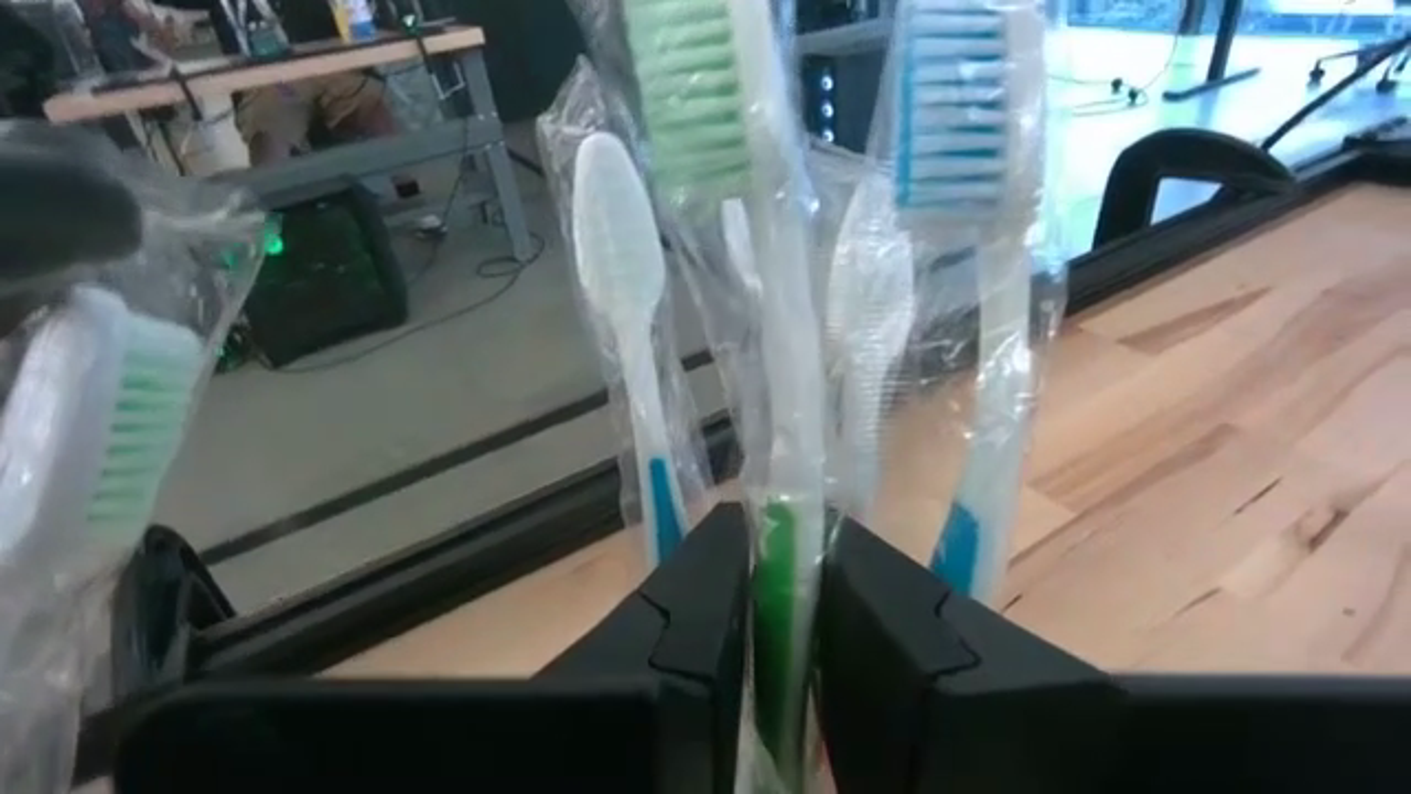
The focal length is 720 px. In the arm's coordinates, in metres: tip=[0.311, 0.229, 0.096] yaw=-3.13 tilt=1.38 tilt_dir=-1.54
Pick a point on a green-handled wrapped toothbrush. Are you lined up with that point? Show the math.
Green-handled wrapped toothbrush: at (790, 331)
Going straight down, the gripper lands at: (775, 528)
Offset right in the picture ≈ 0.003 m
Offset up in the picture ≈ -0.010 m, ignoring height (the point only appears above the landing spot because of the viewpoint)
Picture right, in the arm's axes = (cos(yaw), sin(yaw)) = (cos(-3.13), sin(-3.13)) = (-1.000, -0.012)
Picture up, in the arm's axes = (-sin(yaw), cos(yaw)) = (0.012, -1.000)
Move = offset right * picture right + offset up * picture up = 0.003 * (-1.000, -0.012) + (-0.010) * (0.012, -1.000) = (-0.003, 0.010) m
Target = tip + move = (0.311, 0.229) + (-0.003, 0.010) = (0.308, 0.239) m
Length of the move = sqrt((-0.003)^2 + 0.010^2) = 0.010 m
Lined up (within 0.02 m)? 0.010 < 0.02, so yes
